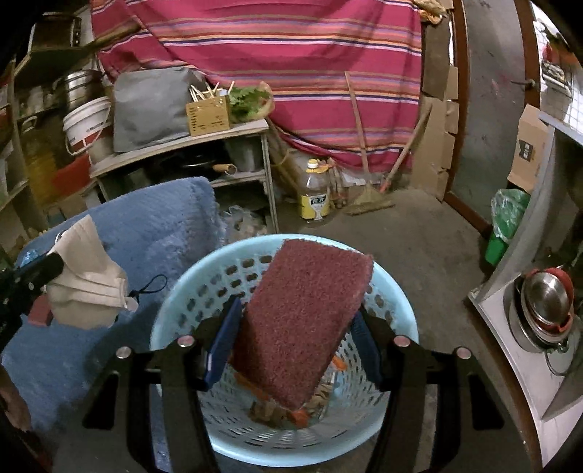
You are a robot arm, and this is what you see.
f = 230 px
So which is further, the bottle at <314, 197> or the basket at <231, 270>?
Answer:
the bottle
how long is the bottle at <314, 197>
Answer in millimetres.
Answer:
around 302 millimetres
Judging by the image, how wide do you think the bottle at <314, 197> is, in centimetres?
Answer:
around 13.6 centimetres
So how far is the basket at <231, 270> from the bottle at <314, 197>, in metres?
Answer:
around 0.824 metres
